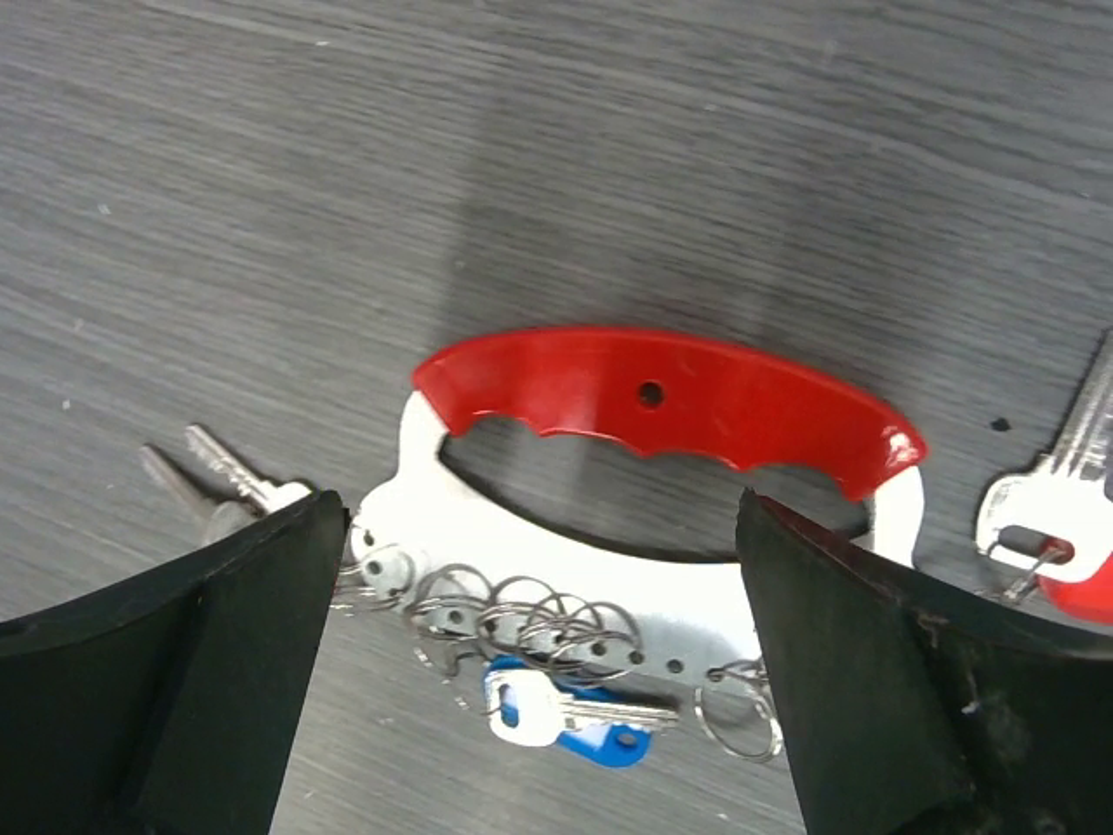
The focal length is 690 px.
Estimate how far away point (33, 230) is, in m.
0.19
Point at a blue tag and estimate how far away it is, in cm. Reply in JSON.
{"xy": [613, 747], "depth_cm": 18.7}
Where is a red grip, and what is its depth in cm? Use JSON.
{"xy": [658, 392], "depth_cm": 15.6}
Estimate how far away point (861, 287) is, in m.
0.14
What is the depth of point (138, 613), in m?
0.08
